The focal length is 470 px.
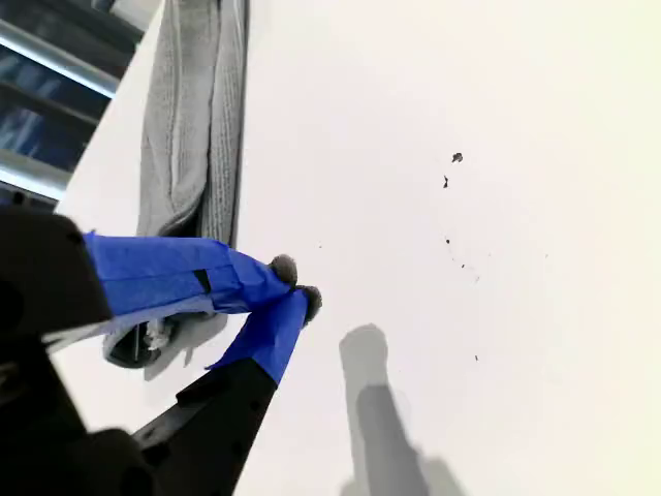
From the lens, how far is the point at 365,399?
0.139m

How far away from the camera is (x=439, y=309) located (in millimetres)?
130

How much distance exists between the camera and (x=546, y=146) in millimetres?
122

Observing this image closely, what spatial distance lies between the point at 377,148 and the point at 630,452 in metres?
0.119

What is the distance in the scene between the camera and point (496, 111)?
13.7 centimetres

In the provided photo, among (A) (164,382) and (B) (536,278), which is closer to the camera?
(B) (536,278)

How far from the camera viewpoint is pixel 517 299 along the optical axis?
114mm

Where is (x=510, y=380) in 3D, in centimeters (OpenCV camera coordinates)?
(4.1, 3.1, 11.0)

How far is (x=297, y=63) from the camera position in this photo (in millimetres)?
242

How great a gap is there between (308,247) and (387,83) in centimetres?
7.0

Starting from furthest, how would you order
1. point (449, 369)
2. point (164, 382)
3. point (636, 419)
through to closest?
point (164, 382) > point (449, 369) > point (636, 419)

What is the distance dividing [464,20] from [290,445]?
0.509ft

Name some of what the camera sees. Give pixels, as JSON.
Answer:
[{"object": "towel", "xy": [196, 113]}]

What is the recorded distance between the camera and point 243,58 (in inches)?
12.03

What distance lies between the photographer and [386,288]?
14.6cm

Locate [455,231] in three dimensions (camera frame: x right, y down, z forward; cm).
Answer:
(3.5, -0.4, 13.4)

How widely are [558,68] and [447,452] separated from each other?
10.5 centimetres
